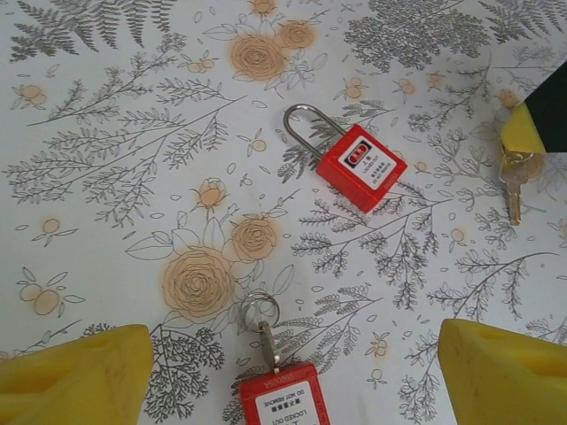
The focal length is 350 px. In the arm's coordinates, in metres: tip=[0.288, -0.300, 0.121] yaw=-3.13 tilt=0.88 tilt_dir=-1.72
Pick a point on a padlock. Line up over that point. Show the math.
Padlock: at (359, 166)
Going straight down, the gripper lands at: (257, 351)
Offset right in the picture ≈ 0.059 m
Offset up in the picture ≈ 0.108 m
Picture right, in the arm's axes = (cos(yaw), sin(yaw)) = (cos(-3.13), sin(-3.13)) = (-1.000, -0.012)
Picture up, in the arm's axes = (-sin(yaw), cos(yaw)) = (0.012, -1.000)
Move = offset right × picture right + offset up × picture up = 0.059 × (-1.000, -0.012) + 0.108 × (0.012, -1.000) = (-0.058, -0.109) m
New position = tip + move = (0.288, -0.300) + (-0.058, -0.109) = (0.230, -0.409) m
Length of the move = √((-0.058)² + (-0.109)²) = 0.123 m
Lined up to begin with (within 0.02 m)? 0.123 ≥ 0.02, so no
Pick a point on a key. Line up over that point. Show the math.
Key: at (512, 172)
Going straight down, the gripper lands at: (257, 351)
Offset right in the picture ≈ 0.188 m
Offset up in the picture ≈ 0.124 m
Picture right, in the arm's axes = (cos(yaw), sin(yaw)) = (cos(-3.13), sin(-3.13)) = (-1.000, -0.012)
Picture up, in the arm's axes = (-sin(yaw), cos(yaw)) = (0.012, -1.000)
Move = offset right × picture right + offset up × picture up = 0.188 × (-1.000, -0.012) + 0.124 × (0.012, -1.000) = (-0.187, -0.126) m
New position = tip + move = (0.288, -0.300) + (-0.187, -0.126) = (0.101, -0.426) m
Length of the move = √((-0.187)² + (-0.126)²) = 0.225 m
Lined up to begin with (within 0.02 m)? 0.225 ≥ 0.02, so no
